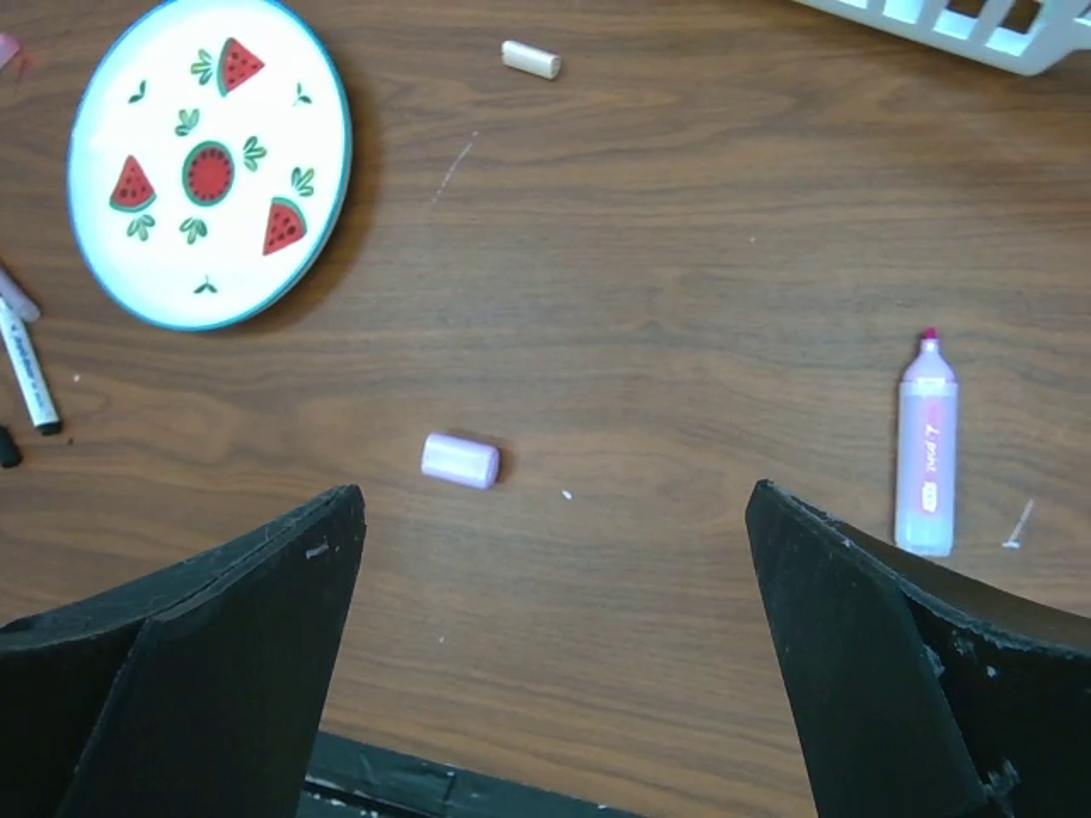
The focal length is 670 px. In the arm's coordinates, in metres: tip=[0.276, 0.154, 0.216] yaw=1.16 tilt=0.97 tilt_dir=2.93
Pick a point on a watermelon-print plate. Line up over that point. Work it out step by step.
Watermelon-print plate: pixel (290, 103)
Spot straight below the gripper: (670, 479)
Offset right in the image ≈ -0.218 m
Offset up in the image ≈ 0.222 m
Image right, in the arm's axes = (cos(yaw), sin(yaw)) = (cos(1.16), sin(1.16)) = (0.399, 0.917)
Image up, in the arm's axes = (-sin(yaw), cos(yaw)) = (-0.917, 0.399)
Move = offset right · image right + offset up · image up = -0.218 · (0.399, 0.917) + 0.222 · (-0.917, 0.399) = (-0.291, -0.111) m
New position = tip + move = (0.276, 0.154) + (-0.291, -0.111) = (-0.015, 0.043) m
Length of the move = √((-0.291)² + (-0.111)²) = 0.311 m
Lined up to begin with (within 0.02 m)? 0.311 ≥ 0.02, so no
